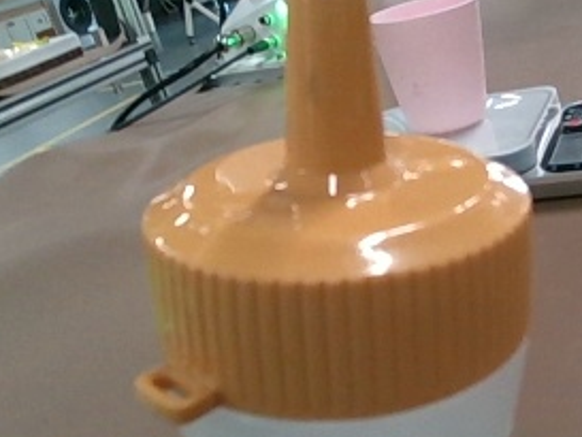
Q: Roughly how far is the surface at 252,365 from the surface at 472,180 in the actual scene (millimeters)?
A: My estimate is 33 millimeters.
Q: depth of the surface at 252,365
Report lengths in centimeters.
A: I'd say 8.9 centimeters.
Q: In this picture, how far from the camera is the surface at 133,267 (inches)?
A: 23.6 inches or so.
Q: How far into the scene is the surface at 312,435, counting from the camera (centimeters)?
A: Somewhere near 9.0 centimeters.
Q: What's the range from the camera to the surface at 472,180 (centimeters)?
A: The surface at 472,180 sits about 9.6 centimeters away.
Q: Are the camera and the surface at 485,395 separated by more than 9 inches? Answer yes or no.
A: No.
